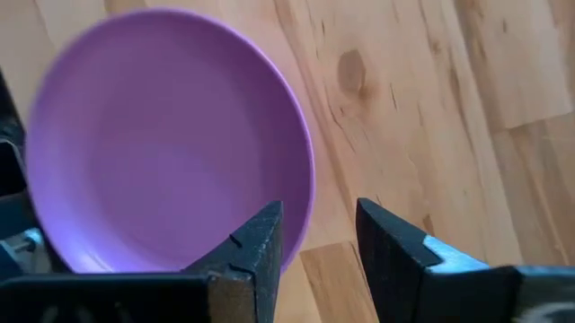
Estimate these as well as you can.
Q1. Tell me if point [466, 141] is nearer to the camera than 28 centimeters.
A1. Yep

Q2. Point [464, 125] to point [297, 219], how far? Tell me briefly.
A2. Around 11.5 centimeters, point to point.

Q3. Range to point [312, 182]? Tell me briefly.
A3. Roughly 16.5 centimeters from the viewpoint.

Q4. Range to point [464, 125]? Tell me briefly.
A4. About 17.3 centimeters.

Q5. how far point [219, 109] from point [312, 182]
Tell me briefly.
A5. Approximately 8.1 centimeters.

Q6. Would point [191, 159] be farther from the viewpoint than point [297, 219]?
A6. Yep

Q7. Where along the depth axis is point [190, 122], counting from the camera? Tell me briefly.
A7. About 19.9 centimeters from the camera.

